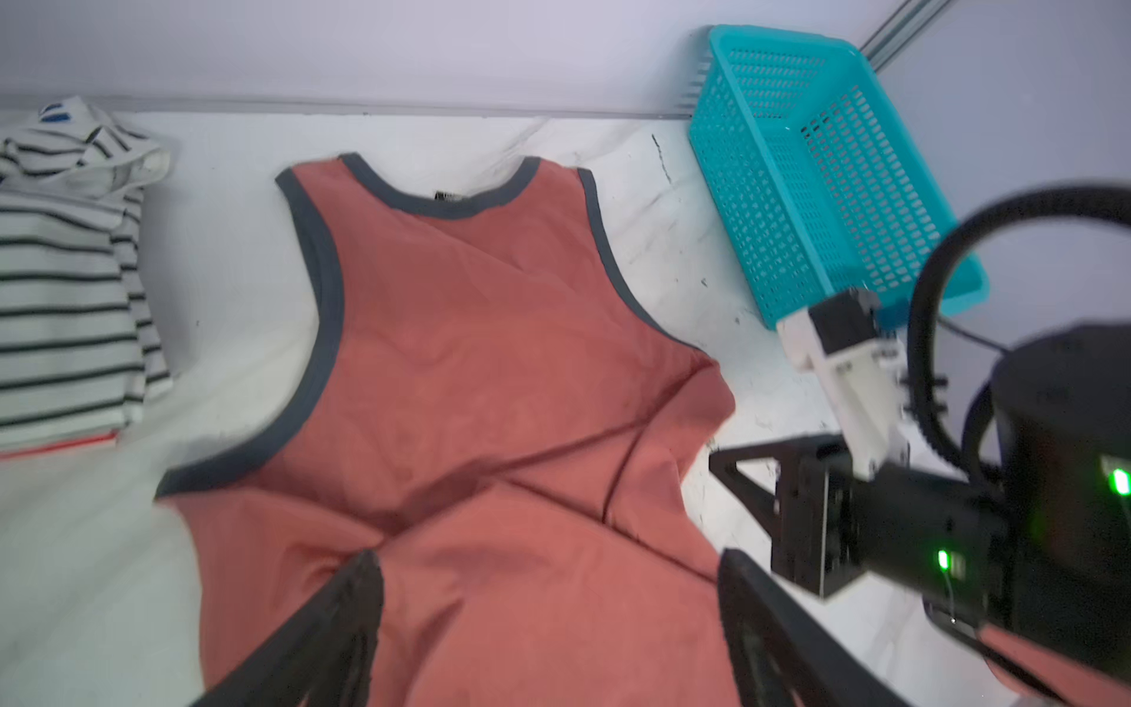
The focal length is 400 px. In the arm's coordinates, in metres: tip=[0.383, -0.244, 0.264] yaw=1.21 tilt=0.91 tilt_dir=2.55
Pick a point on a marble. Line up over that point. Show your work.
Marble: at (100, 585)
Going straight down, the gripper lands at: (471, 543)
Error right in the image ≈ -0.221 m
Error up in the image ≈ -0.020 m
Image right, in the arm's axes = (cos(yaw), sin(yaw)) = (cos(1.21), sin(1.21)) = (0.353, 0.936)
Image up, in the arm's axes = (-sin(yaw), cos(yaw)) = (-0.936, 0.353)
Move = error right × image right + error up × image up = -0.221 × (0.353, 0.936) + (-0.020) × (-0.936, 0.353) = (-0.059, -0.214) m
New position = tip + move = (0.383, -0.244) + (-0.059, -0.214) = (0.324, -0.458) m
Length of the move = √((-0.059)² + (-0.214)²) = 0.222 m
Already lined up (within 0.02 m)? 0.222 ≥ 0.02, so no
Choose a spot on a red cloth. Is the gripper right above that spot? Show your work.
Red cloth: at (504, 433)
Going straight down, the gripper lands at: (471, 543)
Error right in the image ≈ 0.020 m
Error up in the image ≈ 0.079 m
Image right, in the arm's axes = (cos(yaw), sin(yaw)) = (cos(1.21), sin(1.21)) = (0.353, 0.936)
Image up, in the arm's axes = (-sin(yaw), cos(yaw)) = (-0.936, 0.353)
Move = error right × image right + error up × image up = 0.020 × (0.353, 0.936) + 0.079 × (-0.936, 0.353) = (-0.067, 0.047) m
New position = tip + move = (0.383, -0.244) + (-0.067, 0.047) = (0.316, -0.197) m
Length of the move = √((-0.067)² + 0.047²) = 0.082 m
Lined up (within 0.02 m)? 0.082 ≥ 0.02, so no
